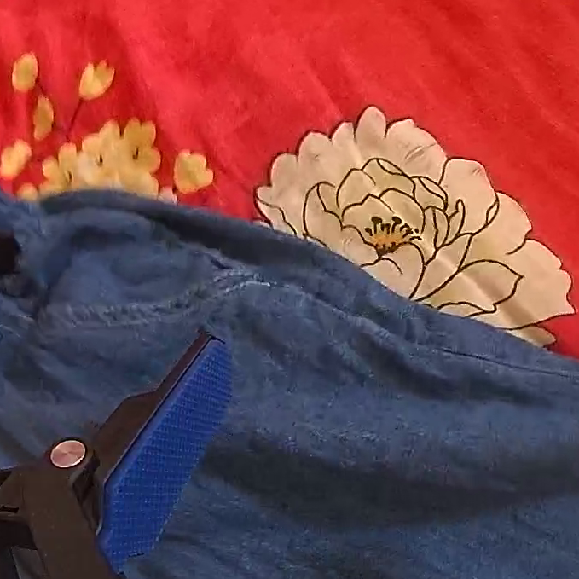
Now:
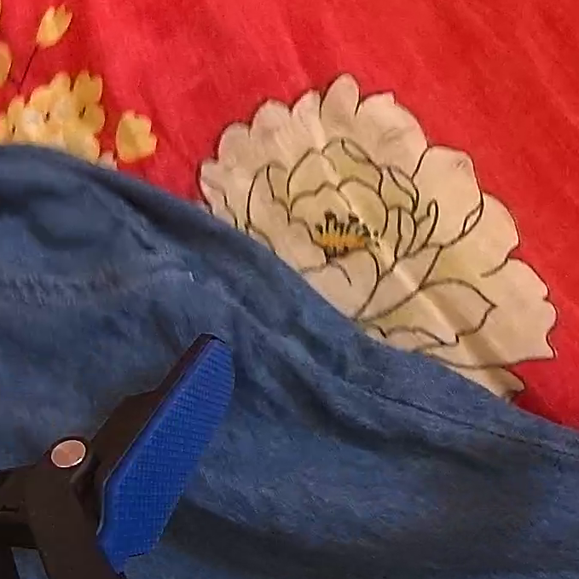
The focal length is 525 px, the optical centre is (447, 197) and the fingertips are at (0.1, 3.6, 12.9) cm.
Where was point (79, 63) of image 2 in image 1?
[128, 111]
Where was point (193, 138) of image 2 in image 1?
[247, 168]
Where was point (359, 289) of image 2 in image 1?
[409, 275]
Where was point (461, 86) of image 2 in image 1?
[465, 109]
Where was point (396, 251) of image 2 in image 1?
[436, 242]
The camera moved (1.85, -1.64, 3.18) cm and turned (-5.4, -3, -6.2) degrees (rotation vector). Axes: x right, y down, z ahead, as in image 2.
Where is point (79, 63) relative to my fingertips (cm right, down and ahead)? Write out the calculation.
Same point in image 1: (128, 111)
Lens distortion: too large to triangulate
Estimated depth ≈ 14.8 cm
Right of the camera ≈ -13.0 cm
Down from the camera ≈ -4.7 cm
From the fingertips = (right, down, depth) - fingertips = (-13.0, -4.7, 14.8) - (0.1, 3.6, 12.9) = (-13.1, -8.3, 1.9) cm
Between the fingers? no
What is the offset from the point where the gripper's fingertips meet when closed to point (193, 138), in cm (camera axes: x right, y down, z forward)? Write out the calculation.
Same point in image 1: (247, 168)
Lens distortion: too large to triangulate
Estimated depth ≈ 14.8 cm
Right of the camera ≈ -7.8 cm
Down from the camera ≈ -1.8 cm
From the fingertips = (right, down, depth) - fingertips = (-7.8, -1.8, 14.8) - (0.1, 3.6, 12.9) = (-7.9, -5.4, 1.9) cm
Between the fingers? no
